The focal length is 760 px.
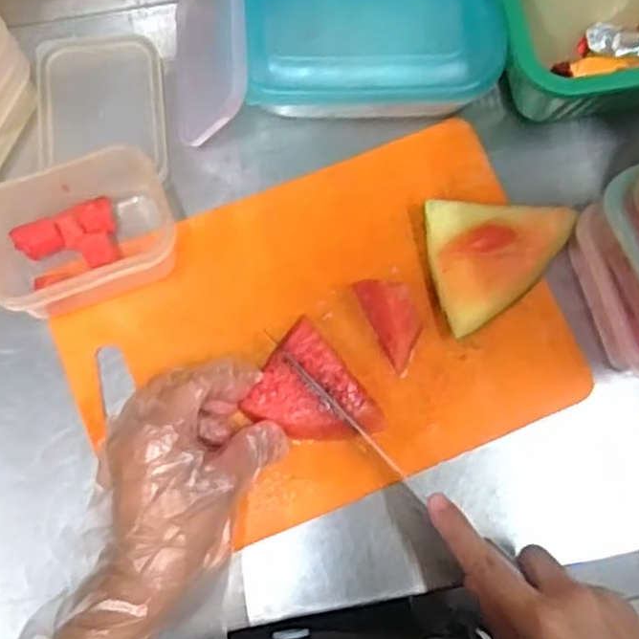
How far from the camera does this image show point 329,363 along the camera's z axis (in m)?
0.45

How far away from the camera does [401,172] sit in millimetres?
489

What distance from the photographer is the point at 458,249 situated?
1.493 feet

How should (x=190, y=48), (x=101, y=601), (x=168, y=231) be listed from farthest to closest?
(x=190, y=48) → (x=168, y=231) → (x=101, y=601)

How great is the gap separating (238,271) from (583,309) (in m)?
0.22

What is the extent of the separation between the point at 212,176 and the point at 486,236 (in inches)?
7.42

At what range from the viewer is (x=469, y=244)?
17.90 inches

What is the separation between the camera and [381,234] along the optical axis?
482mm

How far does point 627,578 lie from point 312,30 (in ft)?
3.77

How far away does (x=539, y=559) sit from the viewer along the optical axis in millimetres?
405

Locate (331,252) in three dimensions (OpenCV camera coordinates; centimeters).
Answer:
(0.8, -4.3, 47.8)

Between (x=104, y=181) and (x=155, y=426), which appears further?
(x=104, y=181)

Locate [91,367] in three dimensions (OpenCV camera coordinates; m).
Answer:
(-0.139, 0.029, 0.464)

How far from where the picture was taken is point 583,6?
431 millimetres

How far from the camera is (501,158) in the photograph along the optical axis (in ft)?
1.71

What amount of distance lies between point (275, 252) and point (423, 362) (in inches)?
4.53

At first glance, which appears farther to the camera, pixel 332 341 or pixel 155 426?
pixel 332 341

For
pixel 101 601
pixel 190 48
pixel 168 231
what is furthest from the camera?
pixel 190 48

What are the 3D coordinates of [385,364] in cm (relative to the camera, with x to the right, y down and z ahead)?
(4.1, 2.8, 46.6)

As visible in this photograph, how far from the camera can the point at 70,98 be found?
498mm

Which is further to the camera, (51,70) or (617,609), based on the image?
(51,70)

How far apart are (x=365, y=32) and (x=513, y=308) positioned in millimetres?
195

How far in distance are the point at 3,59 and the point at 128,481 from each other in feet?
0.82
